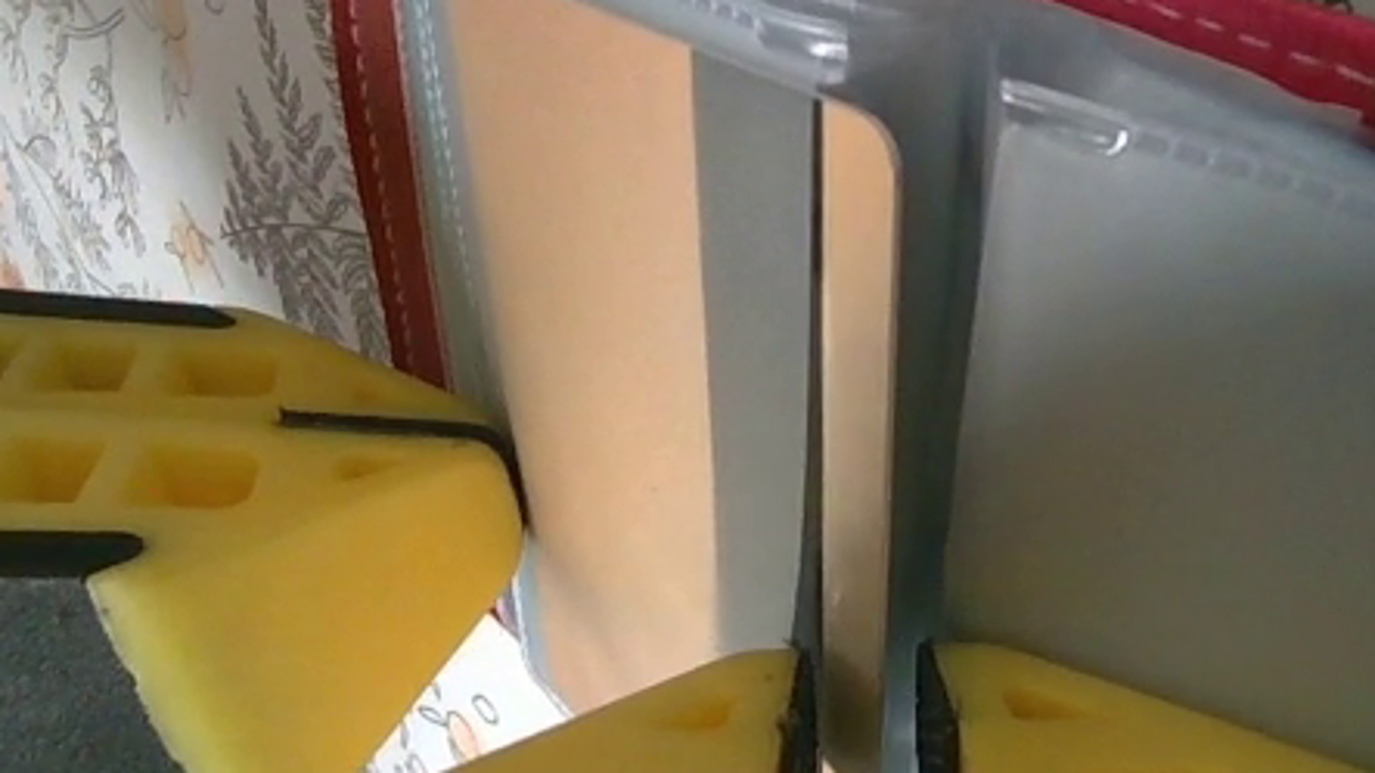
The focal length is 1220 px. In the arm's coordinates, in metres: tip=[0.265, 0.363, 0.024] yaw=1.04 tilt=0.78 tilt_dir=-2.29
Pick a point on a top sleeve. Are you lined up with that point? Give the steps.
Top sleeve: pixel (581, 336)
Spot straight below the gripper: (868, 700)
Error right in the picture ≈ -0.032 m
Error up in the picture ≈ 0.022 m
Picture right, in the arm's axes = (cos(yaw), sin(yaw)) = (cos(1.04), sin(1.04)) = (0.506, 0.862)
Picture up, in the arm's axes = (-sin(yaw), cos(yaw)) = (-0.862, 0.506)
Move = error right · picture right + error up · picture up = -0.032 · (0.506, 0.862) + 0.022 · (-0.862, 0.506) = (-0.035, -0.016) m
New position = tip + move = (0.265, 0.363) + (-0.035, -0.016) = (0.230, 0.347) m
Distance to move = √((-0.035)² + (-0.016)²) = 0.038 m
Lined up (within 0.02 m)? 0.038 ≥ 0.02, so no
